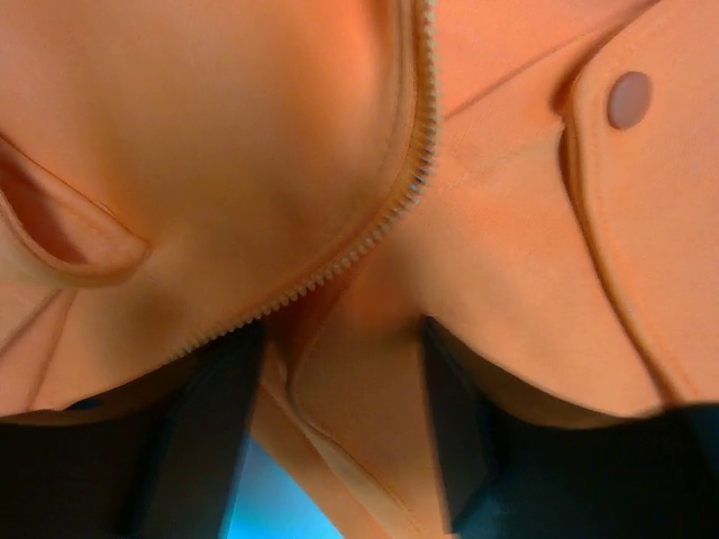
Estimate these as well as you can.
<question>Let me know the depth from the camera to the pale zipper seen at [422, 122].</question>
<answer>~13.1 cm.</answer>
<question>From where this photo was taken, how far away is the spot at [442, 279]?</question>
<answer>~14.7 cm.</answer>
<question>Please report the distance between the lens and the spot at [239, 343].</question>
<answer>~11.7 cm.</answer>
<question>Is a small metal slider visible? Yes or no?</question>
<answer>No.</answer>
